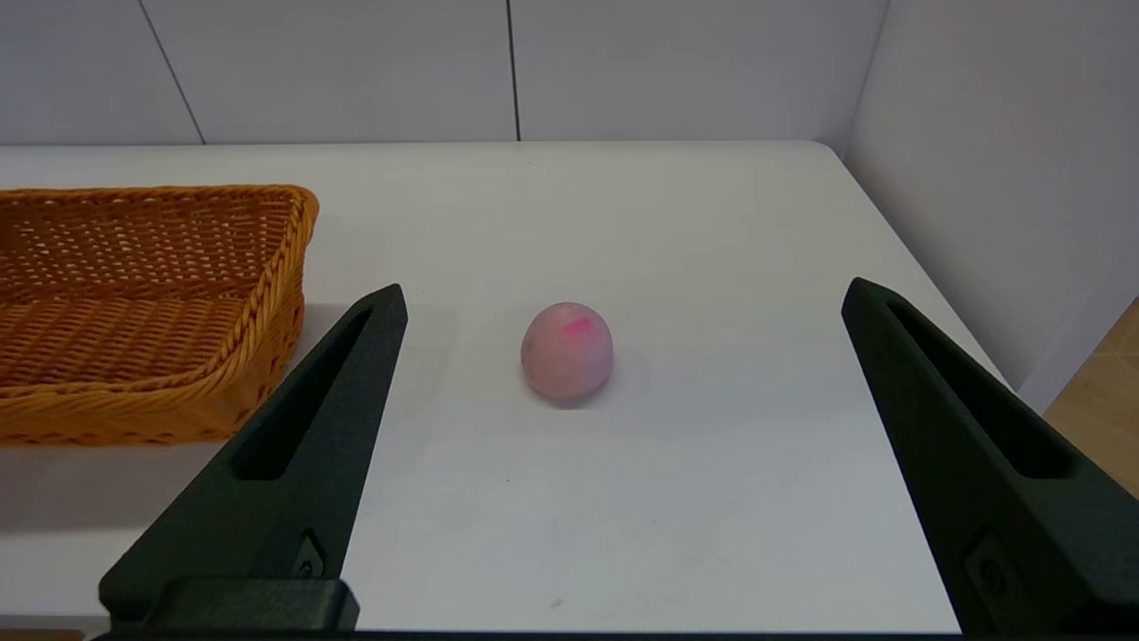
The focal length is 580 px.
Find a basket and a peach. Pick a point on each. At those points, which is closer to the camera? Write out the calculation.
Basket: at (151, 312), depth ≈ 42.7 cm
Peach: at (567, 350), depth ≈ 32.6 cm
Depths: 32.6 < 42.7
Answer: peach
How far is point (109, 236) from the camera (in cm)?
41.4
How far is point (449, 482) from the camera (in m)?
0.317
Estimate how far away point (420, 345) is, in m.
0.406
